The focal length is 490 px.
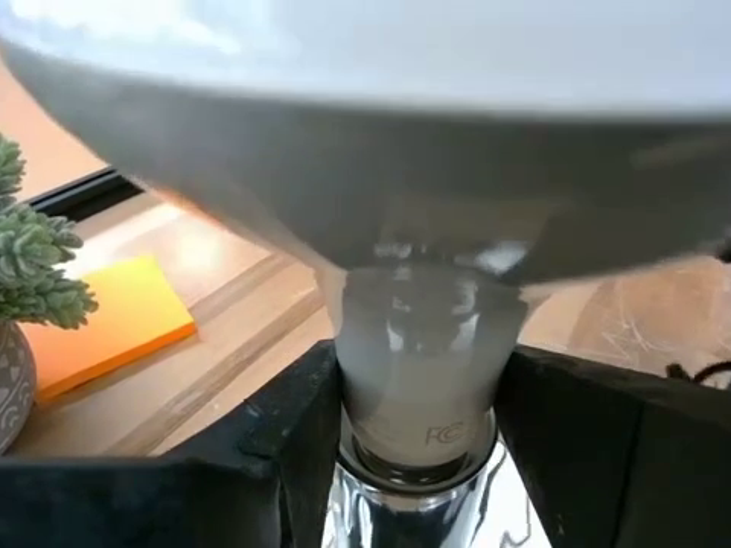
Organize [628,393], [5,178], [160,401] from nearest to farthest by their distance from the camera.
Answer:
[628,393] < [5,178] < [160,401]

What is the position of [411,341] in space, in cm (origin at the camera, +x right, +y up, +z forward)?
(0.7, -1.0, 7.5)

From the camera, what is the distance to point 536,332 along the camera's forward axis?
9.56 inches

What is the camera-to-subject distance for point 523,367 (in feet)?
0.284

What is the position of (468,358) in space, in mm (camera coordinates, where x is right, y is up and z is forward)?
(16, -13, 79)

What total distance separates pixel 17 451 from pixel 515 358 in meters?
0.202

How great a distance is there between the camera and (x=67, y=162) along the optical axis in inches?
16.00

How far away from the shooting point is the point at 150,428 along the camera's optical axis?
0.200 meters

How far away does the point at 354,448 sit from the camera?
4.04 inches

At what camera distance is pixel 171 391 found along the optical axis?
0.706ft

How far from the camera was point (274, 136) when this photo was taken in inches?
1.85

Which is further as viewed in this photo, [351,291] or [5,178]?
[5,178]

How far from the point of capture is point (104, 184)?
0.337m

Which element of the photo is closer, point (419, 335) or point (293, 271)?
point (419, 335)

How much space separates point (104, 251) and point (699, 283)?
34.7 centimetres

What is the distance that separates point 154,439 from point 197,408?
2.0 centimetres
